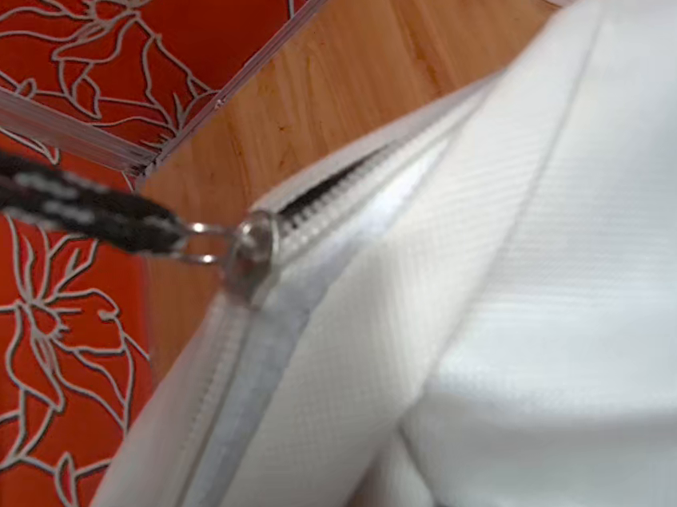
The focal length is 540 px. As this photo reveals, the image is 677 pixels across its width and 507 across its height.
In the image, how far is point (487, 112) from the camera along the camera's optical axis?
0.325 feet

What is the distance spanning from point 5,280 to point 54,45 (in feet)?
0.93

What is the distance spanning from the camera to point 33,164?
4.8 cm

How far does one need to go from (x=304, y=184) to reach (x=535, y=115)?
4.2 cm

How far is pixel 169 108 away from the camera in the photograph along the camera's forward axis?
78.2 cm

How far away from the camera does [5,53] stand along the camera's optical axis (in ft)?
2.06

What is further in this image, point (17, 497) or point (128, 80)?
point (128, 80)

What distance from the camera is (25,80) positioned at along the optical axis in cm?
66.7

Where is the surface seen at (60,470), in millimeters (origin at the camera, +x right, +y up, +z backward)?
(-301, -218, -555)

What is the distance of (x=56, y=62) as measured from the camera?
2.167ft

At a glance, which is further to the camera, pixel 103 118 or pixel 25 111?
pixel 103 118

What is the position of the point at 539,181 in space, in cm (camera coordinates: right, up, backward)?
(3.5, 1.2, -10.1)

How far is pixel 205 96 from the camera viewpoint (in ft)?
2.57

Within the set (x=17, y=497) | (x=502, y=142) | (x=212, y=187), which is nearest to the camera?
(x=502, y=142)

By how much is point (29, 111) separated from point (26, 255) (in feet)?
0.67

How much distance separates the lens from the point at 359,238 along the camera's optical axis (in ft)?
0.31

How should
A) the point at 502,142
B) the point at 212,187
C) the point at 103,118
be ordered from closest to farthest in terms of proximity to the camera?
the point at 502,142
the point at 212,187
the point at 103,118

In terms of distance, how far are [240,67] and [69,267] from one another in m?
0.35

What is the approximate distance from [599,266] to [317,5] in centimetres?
58.7

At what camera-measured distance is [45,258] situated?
646 millimetres

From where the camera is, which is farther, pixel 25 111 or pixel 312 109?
pixel 25 111

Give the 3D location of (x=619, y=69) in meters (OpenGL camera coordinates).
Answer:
(0.051, 0.032, -0.106)

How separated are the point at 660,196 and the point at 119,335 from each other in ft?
2.25
